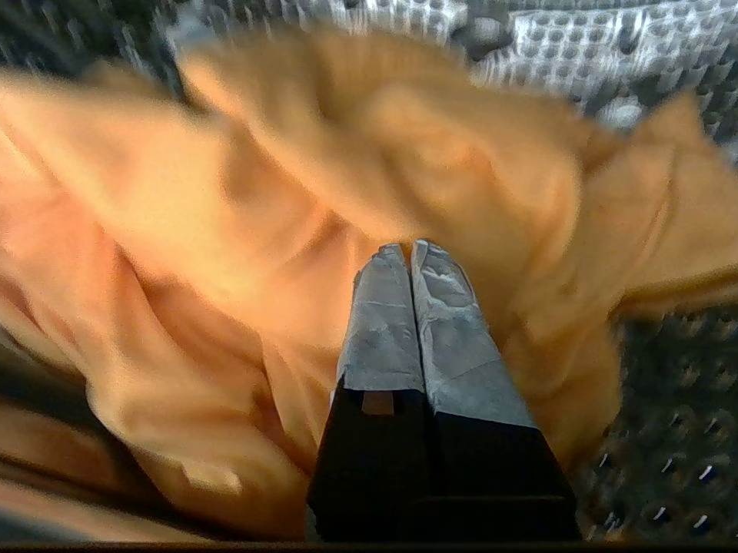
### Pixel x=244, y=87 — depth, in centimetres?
About 14.0 cm from the camera.

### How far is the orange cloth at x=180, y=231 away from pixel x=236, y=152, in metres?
Somewhere around 0.026 m.

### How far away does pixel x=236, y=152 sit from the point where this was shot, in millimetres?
Close to 134 mm.

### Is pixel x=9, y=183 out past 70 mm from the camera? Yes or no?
yes

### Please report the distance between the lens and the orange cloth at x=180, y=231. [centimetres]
The depth is 13.5 cm.

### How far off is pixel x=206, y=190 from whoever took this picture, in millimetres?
Approximately 132 mm.

